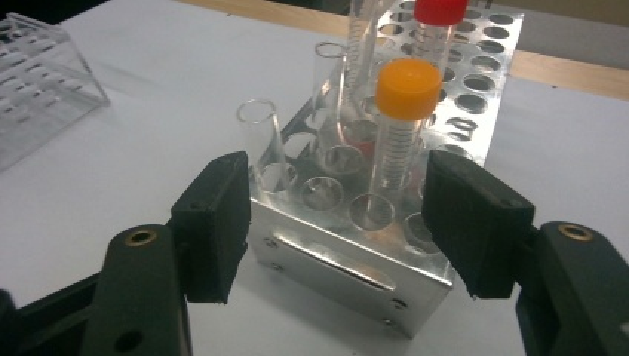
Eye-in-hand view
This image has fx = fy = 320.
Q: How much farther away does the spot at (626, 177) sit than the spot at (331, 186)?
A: The spot at (626, 177) is farther from the camera than the spot at (331, 186) by 0.092 meters.
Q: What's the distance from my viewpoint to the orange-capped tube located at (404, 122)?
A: The orange-capped tube located at (404, 122) is at a depth of 0.110 meters.
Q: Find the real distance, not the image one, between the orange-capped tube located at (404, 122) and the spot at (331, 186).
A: distance from the orange-capped tube located at (404, 122) to the spot at (331, 186) is roughly 0.048 meters
